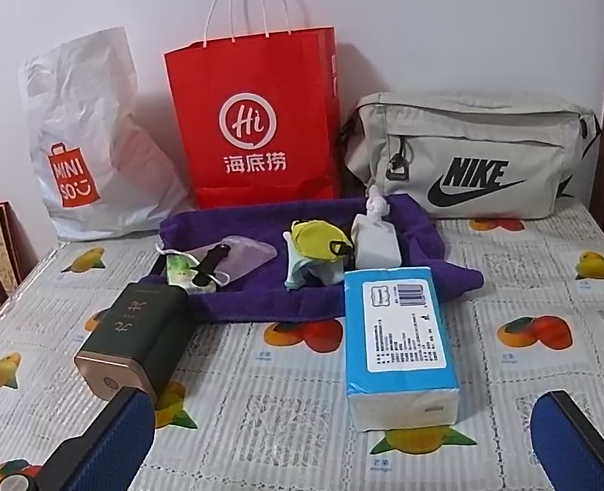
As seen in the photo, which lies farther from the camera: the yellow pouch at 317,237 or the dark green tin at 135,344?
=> The yellow pouch
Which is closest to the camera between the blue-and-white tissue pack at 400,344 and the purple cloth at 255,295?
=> The blue-and-white tissue pack
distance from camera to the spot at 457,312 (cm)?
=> 46.7 centimeters
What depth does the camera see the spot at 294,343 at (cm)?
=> 45.8 centimeters
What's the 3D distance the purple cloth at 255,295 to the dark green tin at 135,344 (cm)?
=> 14.2 centimeters
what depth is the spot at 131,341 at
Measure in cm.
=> 39.6 centimeters
